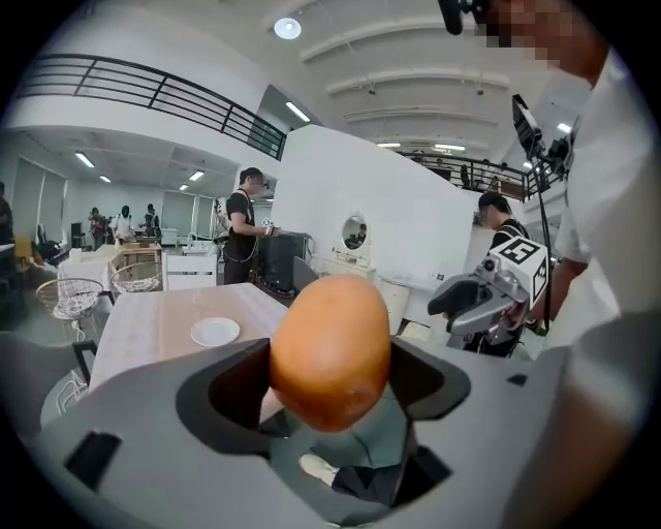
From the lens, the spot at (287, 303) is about 229.2cm away.
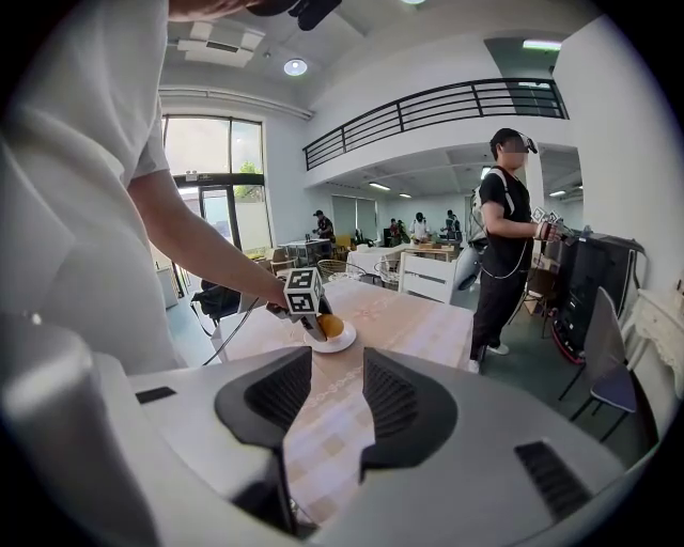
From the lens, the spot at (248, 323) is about 54.9cm away.
